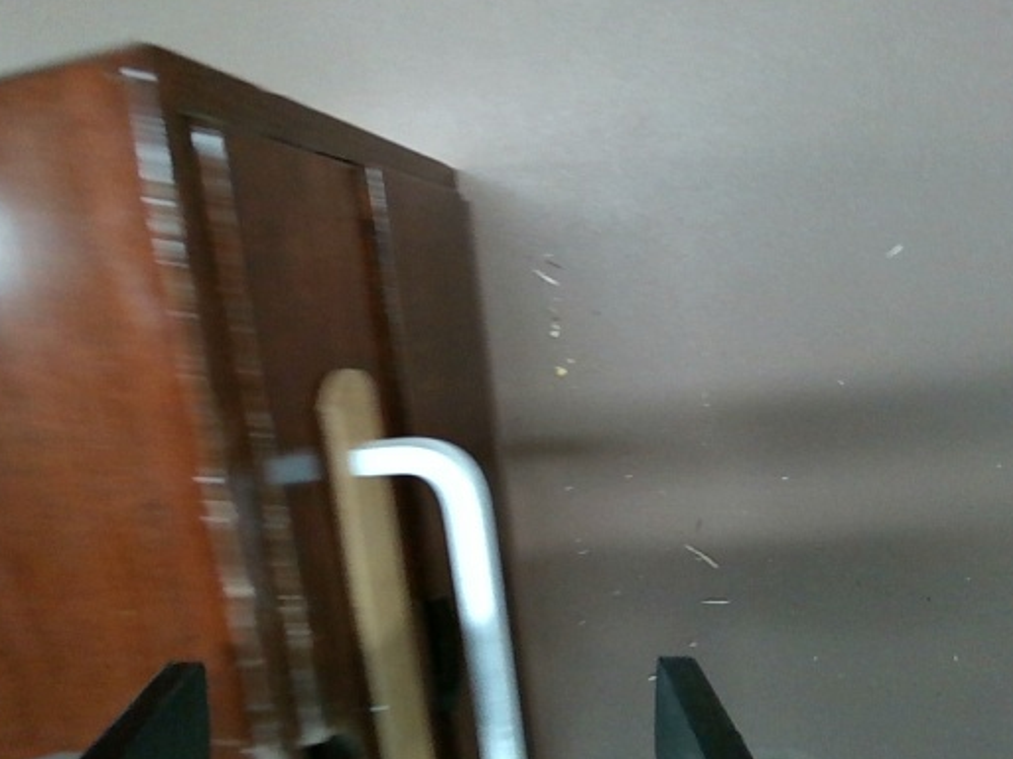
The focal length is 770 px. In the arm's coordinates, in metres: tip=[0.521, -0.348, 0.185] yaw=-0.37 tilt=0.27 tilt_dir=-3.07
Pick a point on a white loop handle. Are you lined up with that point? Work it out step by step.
White loop handle: at (485, 625)
Going straight down, the gripper lands at: (475, 607)
Offset right in the image ≈ 0.003 m
Offset up in the image ≈ -0.005 m
Image right, in the arm's axes = (cos(yaw), sin(yaw)) = (cos(-0.37), sin(-0.37)) = (0.932, -0.362)
Image up, in the arm's axes = (-sin(yaw), cos(yaw)) = (0.362, 0.932)
Move = offset right × image right + offset up × image up = 0.003 × (0.932, -0.362) + (-0.005) × (0.362, 0.932) = (0.001, -0.006) m
Target = tip + move = (0.521, -0.348) + (0.001, -0.006) = (0.522, -0.354) m
Length of the move = √(0.001² + (-0.006)²) = 0.006 m
Lined up (within 0.02 m)? 0.006 < 0.02, so yes
